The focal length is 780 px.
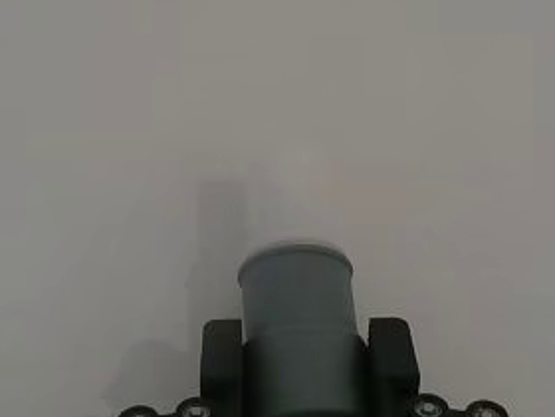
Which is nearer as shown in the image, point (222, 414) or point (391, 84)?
point (222, 414)

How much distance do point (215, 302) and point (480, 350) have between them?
6.6 centimetres

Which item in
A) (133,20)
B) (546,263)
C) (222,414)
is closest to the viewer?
(222,414)

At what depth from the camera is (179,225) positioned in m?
0.209

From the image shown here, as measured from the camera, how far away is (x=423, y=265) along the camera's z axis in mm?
199

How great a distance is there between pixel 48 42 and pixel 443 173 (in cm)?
12.6

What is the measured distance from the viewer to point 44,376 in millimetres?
188

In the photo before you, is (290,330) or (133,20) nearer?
(290,330)

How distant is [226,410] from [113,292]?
2.54 inches

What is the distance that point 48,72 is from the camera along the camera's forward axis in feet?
0.777

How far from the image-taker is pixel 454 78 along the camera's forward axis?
0.774 ft

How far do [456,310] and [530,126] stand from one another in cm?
6.5

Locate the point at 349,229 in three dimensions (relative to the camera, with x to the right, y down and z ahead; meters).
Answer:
(0.019, 0.006, 0.206)

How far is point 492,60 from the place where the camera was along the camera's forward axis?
24.0 centimetres

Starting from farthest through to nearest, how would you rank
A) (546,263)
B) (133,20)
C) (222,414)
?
(133,20) > (546,263) > (222,414)

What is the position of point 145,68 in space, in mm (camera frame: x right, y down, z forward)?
(-40, -42, 238)

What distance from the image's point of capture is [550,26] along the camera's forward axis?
24.8 cm

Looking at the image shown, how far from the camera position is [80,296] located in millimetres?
199

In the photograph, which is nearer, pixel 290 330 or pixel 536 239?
pixel 290 330

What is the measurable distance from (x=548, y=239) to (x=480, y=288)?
24 millimetres

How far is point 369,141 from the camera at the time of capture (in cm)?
22.3

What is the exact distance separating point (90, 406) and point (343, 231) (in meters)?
0.078

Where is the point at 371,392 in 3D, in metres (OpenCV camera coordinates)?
(0.019, 0.036, 0.152)
